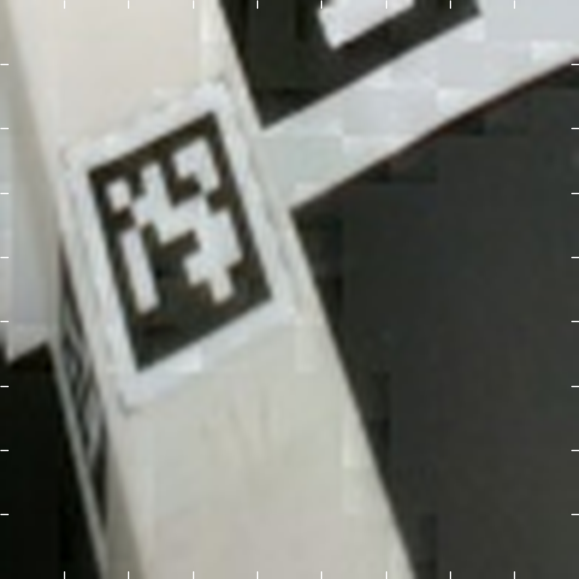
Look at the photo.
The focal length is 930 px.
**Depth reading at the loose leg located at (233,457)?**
117 mm.

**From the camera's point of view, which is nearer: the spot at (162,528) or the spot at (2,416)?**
The spot at (162,528).

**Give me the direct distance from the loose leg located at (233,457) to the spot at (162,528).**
10 mm.

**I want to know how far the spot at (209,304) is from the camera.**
124 mm.

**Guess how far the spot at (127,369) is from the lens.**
119 mm.

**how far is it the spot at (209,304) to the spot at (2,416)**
42 mm.

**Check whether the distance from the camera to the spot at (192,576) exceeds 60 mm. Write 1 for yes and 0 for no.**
1

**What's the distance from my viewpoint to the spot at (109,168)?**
129 mm.

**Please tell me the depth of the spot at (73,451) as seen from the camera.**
146 mm.

